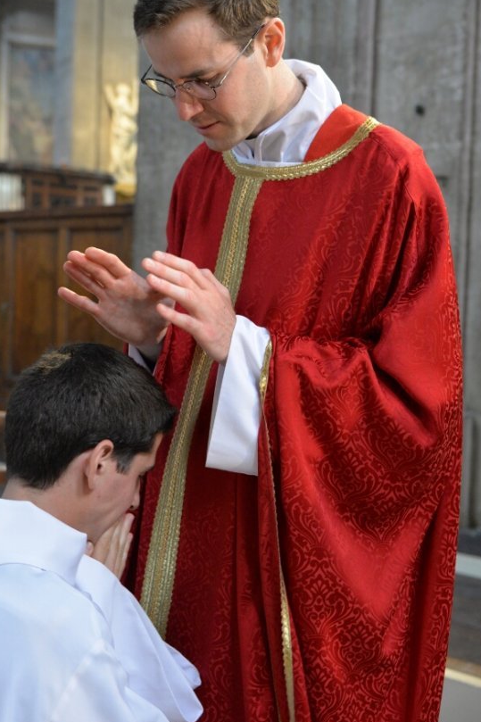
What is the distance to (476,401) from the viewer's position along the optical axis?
4.91m

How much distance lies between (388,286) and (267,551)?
19.7 inches

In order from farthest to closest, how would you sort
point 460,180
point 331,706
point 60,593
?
point 460,180
point 331,706
point 60,593

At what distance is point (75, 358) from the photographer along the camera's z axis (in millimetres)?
1545

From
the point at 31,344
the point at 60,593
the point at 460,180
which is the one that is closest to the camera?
the point at 60,593

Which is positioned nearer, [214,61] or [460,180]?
[214,61]

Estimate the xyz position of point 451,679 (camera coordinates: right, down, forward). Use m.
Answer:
(0.55, 0.82, 2.54)

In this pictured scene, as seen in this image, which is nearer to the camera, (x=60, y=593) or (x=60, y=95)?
(x=60, y=593)

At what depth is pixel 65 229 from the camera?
7088 mm

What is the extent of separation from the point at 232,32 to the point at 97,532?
2.77 ft

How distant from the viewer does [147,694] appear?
1.62 metres

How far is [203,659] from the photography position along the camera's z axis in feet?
5.67

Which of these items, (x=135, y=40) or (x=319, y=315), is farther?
(x=135, y=40)

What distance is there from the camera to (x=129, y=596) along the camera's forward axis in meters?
1.66

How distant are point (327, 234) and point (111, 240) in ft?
16.9

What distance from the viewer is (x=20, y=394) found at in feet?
4.96

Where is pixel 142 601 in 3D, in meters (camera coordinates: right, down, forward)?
(-0.19, 0.46, 1.83)

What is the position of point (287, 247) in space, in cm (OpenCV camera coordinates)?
(9, -21, 174)

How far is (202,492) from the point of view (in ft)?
5.80

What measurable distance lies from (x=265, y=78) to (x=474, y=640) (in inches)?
96.9

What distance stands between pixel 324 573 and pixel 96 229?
5.52m

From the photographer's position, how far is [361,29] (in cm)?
518

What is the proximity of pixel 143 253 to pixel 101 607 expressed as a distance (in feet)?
16.6
